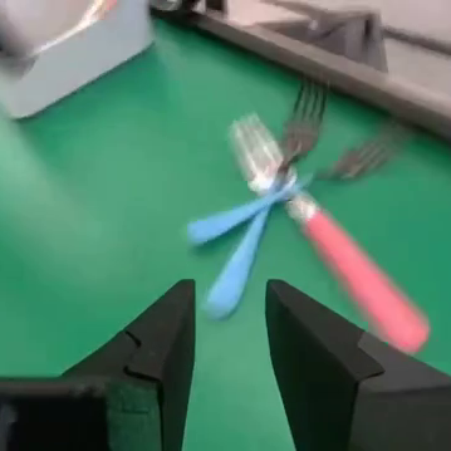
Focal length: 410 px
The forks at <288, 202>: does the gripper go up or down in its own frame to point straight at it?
Down.
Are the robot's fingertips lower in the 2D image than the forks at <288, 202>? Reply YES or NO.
YES.
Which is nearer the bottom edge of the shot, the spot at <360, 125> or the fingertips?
The fingertips.
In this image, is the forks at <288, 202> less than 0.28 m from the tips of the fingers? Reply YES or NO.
YES.
